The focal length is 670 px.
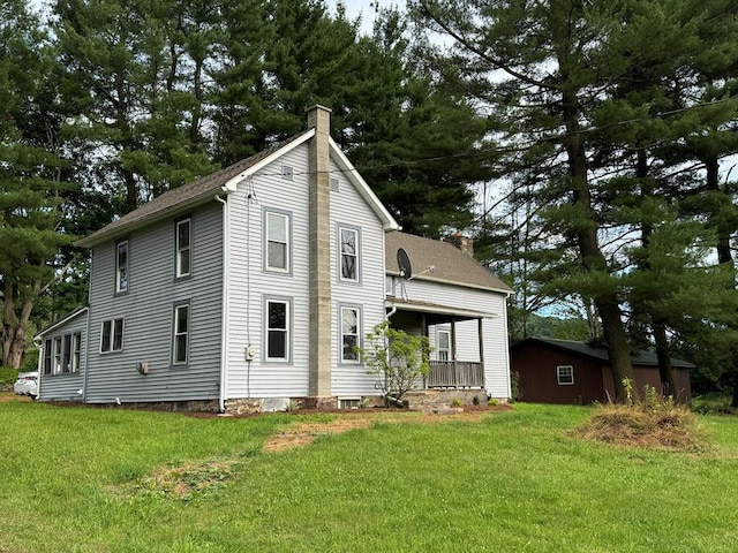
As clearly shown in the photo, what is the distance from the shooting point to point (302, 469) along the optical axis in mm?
8484

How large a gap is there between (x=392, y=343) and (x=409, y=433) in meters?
5.67

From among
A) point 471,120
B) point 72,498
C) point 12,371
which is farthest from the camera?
point 12,371

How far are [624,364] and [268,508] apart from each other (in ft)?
63.1

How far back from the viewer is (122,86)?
3278 centimetres

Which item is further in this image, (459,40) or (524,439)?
(459,40)

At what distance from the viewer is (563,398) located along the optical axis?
30.4m

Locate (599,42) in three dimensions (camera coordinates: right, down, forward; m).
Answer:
(7.54, -7.69, 21.89)

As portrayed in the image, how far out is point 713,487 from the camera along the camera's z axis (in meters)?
8.12

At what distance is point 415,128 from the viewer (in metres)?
29.0

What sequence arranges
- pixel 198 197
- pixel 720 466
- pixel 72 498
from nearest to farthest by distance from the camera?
1. pixel 72 498
2. pixel 720 466
3. pixel 198 197

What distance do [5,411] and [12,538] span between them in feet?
35.4

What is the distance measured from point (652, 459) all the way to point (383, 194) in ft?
75.9

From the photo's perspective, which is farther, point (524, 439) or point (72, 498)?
point (524, 439)

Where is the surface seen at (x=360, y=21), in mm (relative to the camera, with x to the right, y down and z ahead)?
(-476, -14072, 36781)

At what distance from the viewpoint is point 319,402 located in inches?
622

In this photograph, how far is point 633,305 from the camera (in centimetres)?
2291

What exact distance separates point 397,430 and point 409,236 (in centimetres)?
1357

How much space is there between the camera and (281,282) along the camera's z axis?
16.1m

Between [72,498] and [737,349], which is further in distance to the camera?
[737,349]

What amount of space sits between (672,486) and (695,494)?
38 cm

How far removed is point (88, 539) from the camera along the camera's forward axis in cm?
605

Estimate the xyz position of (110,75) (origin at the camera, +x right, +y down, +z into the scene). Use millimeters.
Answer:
(-12651, -9833, 32625)
